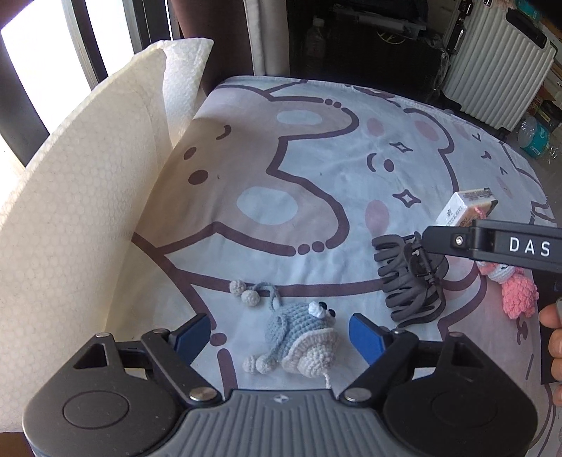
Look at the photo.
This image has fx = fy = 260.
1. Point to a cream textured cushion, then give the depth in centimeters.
x=70, y=211, 15.1 cm
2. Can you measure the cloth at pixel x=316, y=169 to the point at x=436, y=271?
17.9 cm
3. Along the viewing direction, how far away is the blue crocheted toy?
17.4 cm
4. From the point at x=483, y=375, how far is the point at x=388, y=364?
3.3 cm
